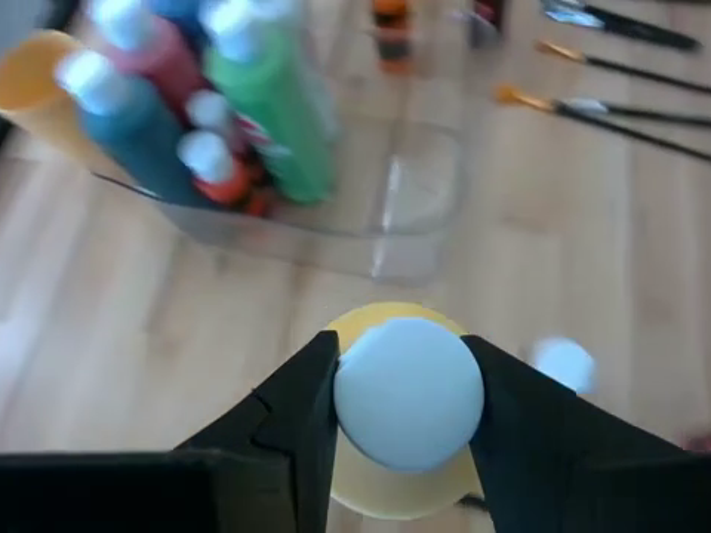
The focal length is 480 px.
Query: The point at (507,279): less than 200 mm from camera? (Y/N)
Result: N
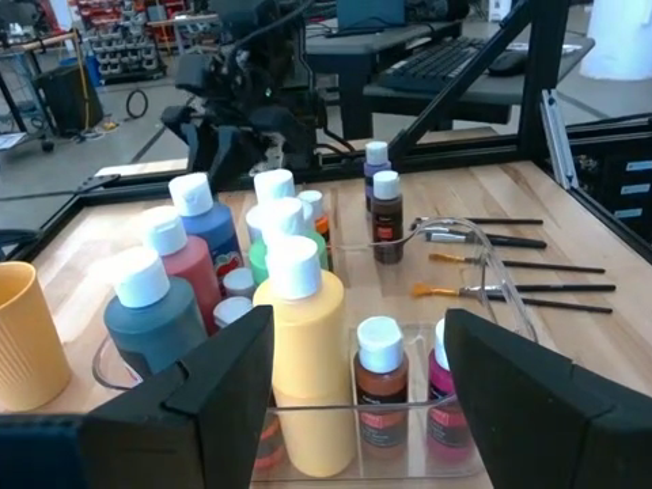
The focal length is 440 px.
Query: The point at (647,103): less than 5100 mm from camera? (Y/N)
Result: Y
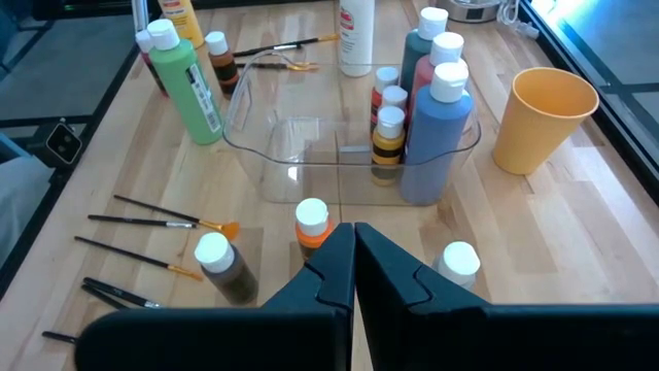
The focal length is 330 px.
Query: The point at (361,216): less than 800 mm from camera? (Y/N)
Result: Y
